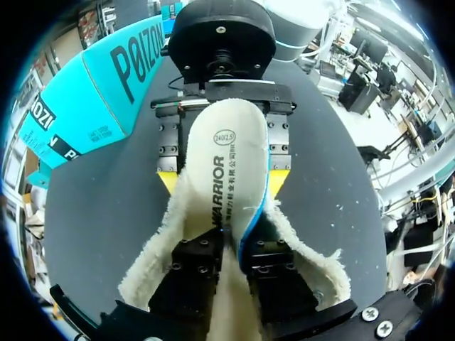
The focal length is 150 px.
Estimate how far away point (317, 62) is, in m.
1.266
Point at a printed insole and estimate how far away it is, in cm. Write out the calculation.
Position in the image: (226, 167)
Endpoints: (187, 176), (267, 183)
Size in the image = sqrt((267 - 187)^2 + (183 - 176)^2) = 80 px
Actual size ≈ 5.8 cm
Distance from the camera = focal length * actual size / size in the image = 150 * 5.8 / 80 = 10.9 cm
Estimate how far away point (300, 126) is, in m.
0.206
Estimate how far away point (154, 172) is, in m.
0.165
